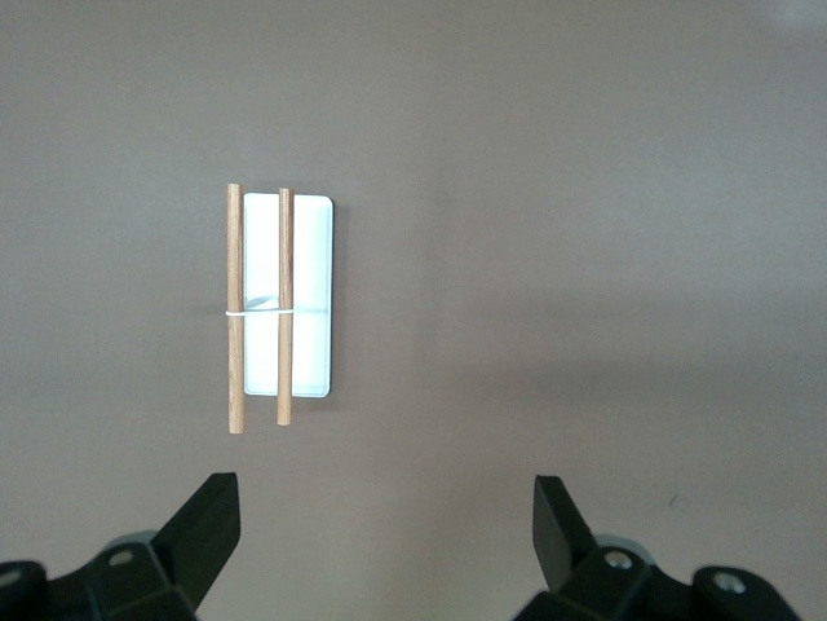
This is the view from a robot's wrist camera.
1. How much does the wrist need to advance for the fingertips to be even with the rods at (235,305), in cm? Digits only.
31.7
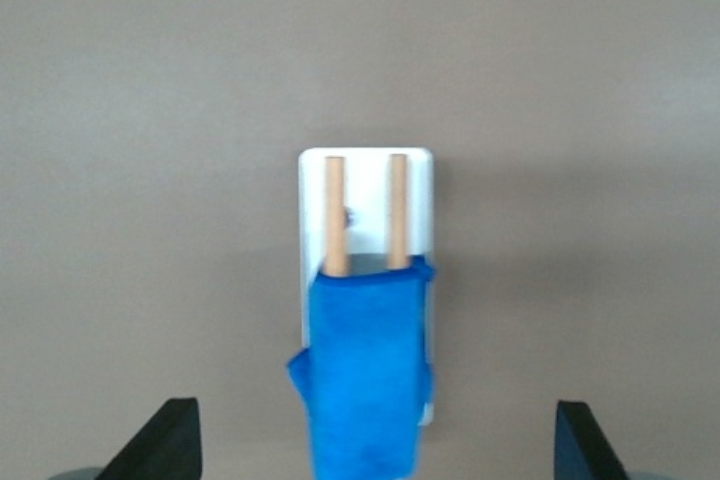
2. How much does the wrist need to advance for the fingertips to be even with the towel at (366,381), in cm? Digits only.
22.5
